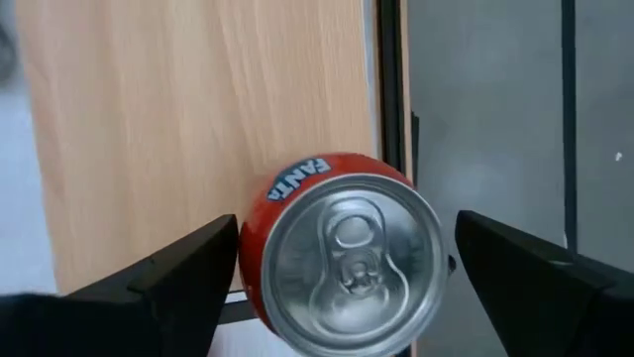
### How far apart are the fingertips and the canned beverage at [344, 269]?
2.2 cm.

